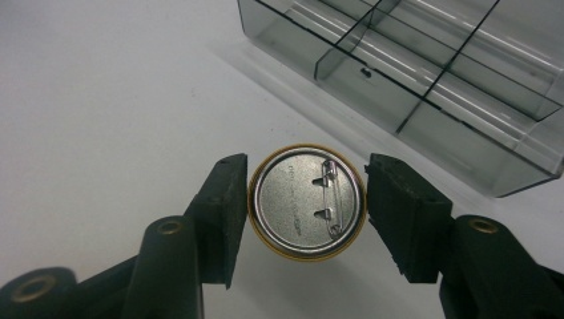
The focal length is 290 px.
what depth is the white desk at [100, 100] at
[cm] Estimated at 18.5 cm.
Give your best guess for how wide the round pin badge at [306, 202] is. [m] Probably around 0.038 m.
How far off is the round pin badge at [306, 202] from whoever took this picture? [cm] Close to 9.5 cm.
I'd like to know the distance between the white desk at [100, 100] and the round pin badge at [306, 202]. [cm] approx 16.3 cm
